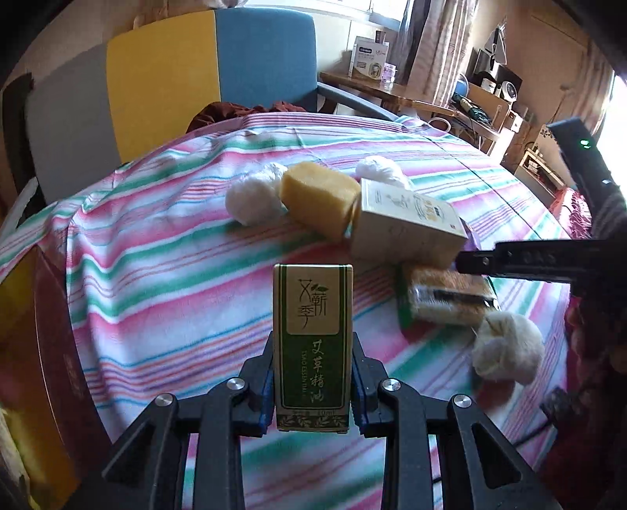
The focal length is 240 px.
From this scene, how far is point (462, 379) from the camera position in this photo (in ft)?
0.47

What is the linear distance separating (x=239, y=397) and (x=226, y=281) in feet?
0.39

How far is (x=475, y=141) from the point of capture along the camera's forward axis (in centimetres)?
135.6

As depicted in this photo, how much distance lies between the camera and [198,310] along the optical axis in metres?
0.16

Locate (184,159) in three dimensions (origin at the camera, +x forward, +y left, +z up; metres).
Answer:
(0.253, 0.163, 0.147)

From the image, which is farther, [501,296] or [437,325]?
[501,296]

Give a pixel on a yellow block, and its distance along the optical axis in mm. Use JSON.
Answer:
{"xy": [318, 200], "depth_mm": 176}

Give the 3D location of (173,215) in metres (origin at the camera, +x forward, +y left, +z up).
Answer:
(0.205, 0.137, 0.058)

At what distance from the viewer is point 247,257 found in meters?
0.19

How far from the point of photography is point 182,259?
0.594ft

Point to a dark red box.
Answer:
(43, 353)

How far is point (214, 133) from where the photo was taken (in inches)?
12.19

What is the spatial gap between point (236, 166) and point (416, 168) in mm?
273

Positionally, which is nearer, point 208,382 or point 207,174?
point 208,382

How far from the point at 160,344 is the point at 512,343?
0.24 metres

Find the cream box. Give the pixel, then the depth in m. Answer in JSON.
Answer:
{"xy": [408, 228], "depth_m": 0.174}

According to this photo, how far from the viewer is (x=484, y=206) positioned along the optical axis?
306 millimetres

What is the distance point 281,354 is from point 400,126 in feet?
1.96

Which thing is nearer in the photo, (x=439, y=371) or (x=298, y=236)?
(x=439, y=371)

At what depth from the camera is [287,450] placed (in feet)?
0.36
